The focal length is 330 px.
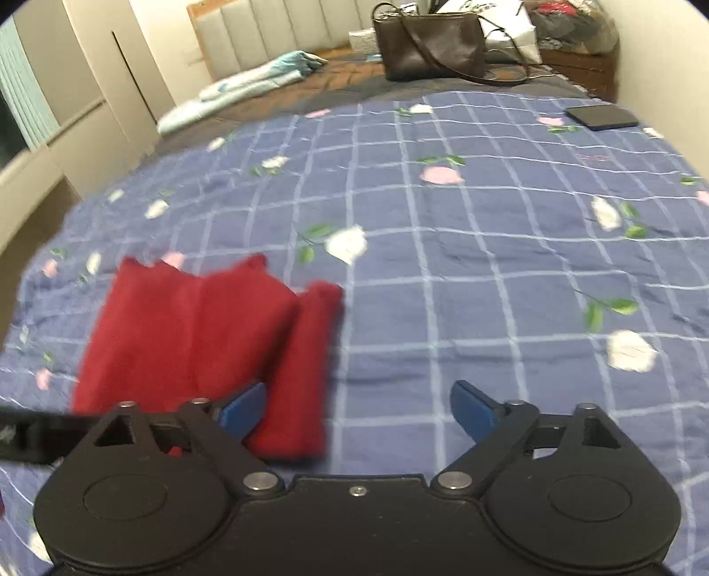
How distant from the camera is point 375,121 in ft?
1.655

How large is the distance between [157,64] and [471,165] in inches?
87.10

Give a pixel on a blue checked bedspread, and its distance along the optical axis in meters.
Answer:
(487, 265), 0.288 meters

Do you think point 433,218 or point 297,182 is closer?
point 433,218

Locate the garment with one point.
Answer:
(199, 346)

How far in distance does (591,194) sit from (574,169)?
0.187ft

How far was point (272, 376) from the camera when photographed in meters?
0.224

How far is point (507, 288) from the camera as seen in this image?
0.878 feet

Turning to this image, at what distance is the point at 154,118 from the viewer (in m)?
1.477

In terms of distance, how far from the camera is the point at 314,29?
113.6 cm

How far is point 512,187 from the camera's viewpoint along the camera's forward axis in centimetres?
33.4

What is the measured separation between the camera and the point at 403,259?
0.313 meters

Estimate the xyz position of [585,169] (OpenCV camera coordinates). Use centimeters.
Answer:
(30.0, -18.0, 33.5)

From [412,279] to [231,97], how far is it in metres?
1.156

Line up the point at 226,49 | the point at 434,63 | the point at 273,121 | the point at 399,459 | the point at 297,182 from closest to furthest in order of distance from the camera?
the point at 399,459, the point at 297,182, the point at 273,121, the point at 434,63, the point at 226,49

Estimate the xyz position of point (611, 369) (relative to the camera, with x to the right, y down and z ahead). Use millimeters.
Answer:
(195, 50, 197)

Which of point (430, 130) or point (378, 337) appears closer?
point (378, 337)

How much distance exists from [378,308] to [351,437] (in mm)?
115

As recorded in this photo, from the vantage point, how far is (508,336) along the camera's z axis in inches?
9.47
